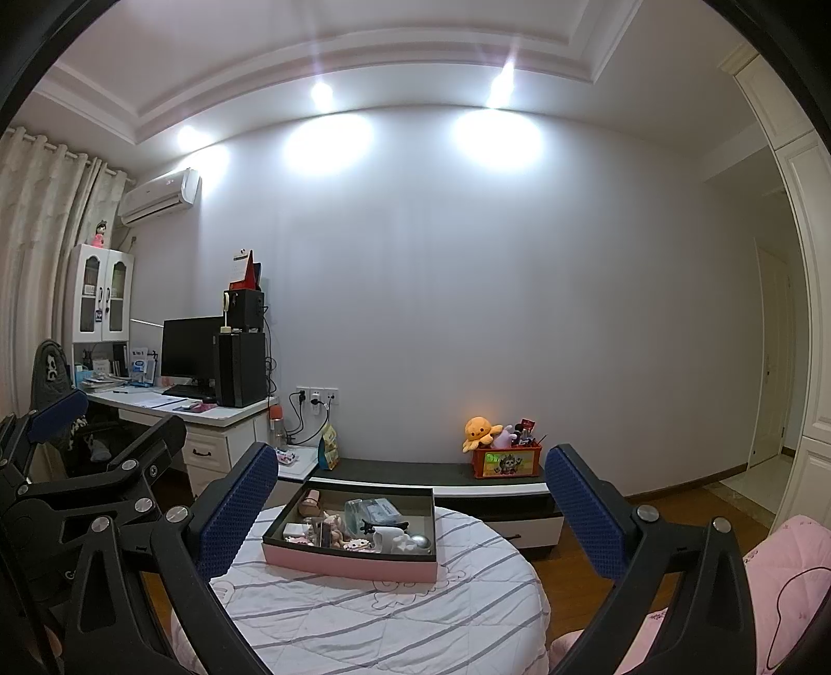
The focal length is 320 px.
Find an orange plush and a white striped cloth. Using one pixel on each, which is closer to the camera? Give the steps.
Orange plush: pixel (480, 432), depth ≈ 146.6 cm
White striped cloth: pixel (483, 619), depth ≈ 30.8 cm
Comparison: 30.8 < 146.6
Closer: white striped cloth
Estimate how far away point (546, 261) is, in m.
1.58
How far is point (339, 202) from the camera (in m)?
1.64
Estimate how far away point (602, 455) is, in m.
1.59
